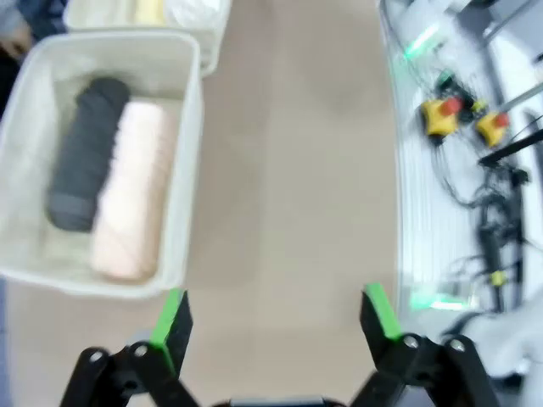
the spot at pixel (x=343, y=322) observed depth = 41.6 cm
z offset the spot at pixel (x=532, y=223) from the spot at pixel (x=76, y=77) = 35.5 cm
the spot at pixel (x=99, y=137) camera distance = 32.8 cm
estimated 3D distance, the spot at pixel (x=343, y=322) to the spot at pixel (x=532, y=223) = 75.5 cm
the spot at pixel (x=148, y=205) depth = 35.0 cm
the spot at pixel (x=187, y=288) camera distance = 38.2 cm
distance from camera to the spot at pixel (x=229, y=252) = 40.2 cm
